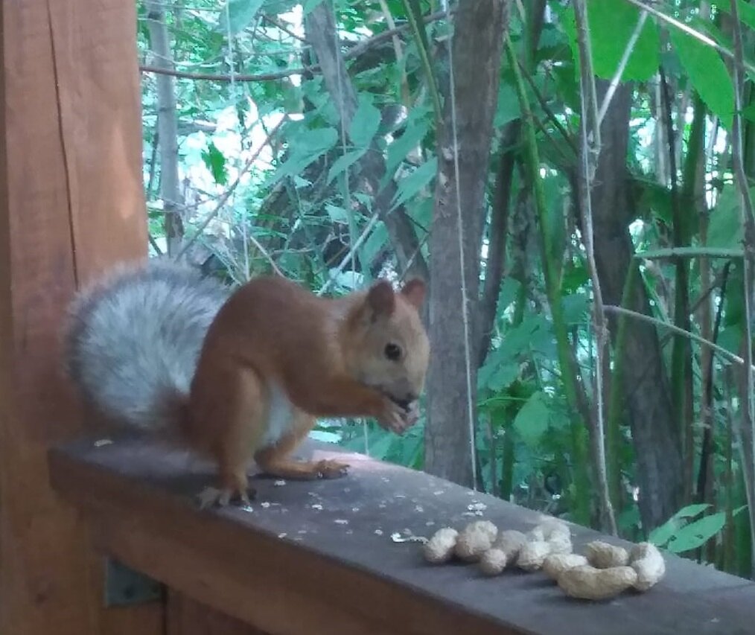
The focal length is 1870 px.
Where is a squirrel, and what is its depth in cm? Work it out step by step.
Location: (245, 365)
Endpoints: (63, 353), (423, 374)
Span in the image = sqrt((423 - 63)^2 + (374 - 353)^2) = 361 px
Physical span ≈ 21.0 cm
Depth = focal length * physical span / span in the image = 1870 * 21.0 / 361 = 108.8 cm
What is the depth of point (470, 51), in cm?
112.2
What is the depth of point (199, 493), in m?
1.04
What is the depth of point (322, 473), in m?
1.08
